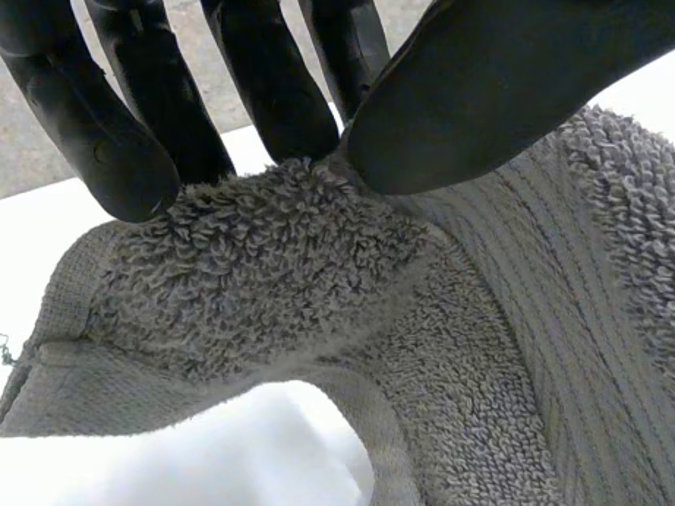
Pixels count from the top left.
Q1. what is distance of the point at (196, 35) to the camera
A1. 0.595m

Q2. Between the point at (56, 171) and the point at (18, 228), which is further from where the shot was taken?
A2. the point at (56, 171)

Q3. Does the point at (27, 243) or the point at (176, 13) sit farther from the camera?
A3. the point at (176, 13)

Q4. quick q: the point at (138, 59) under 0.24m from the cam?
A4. yes

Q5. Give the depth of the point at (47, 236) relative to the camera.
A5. 0.465m

